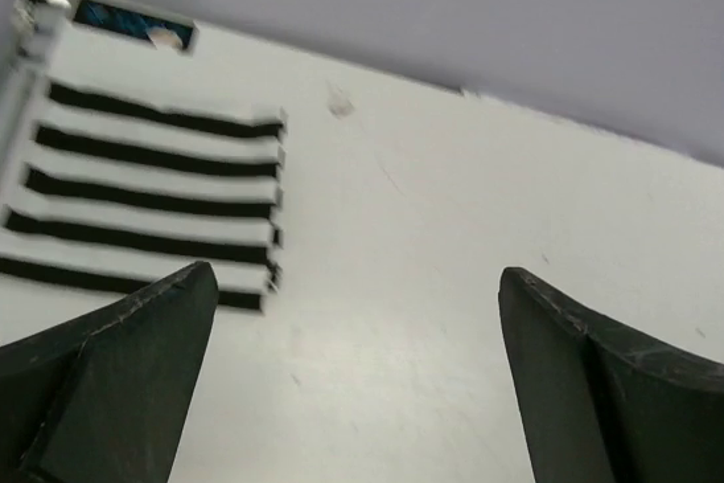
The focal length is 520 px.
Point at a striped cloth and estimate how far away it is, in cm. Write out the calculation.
Pixel: (135, 191)
Edges: (23, 180), (277, 211)
Size in pixels = sqrt((277 - 23)^2 + (211 - 180)^2) = 256 px
True size: about 20.2 cm
Depth = focal length * true size / size in pixels = 520 * 20.2 / 256 = 41.0 cm
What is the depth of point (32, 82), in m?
0.437
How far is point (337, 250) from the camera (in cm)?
48.2
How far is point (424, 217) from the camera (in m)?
0.518
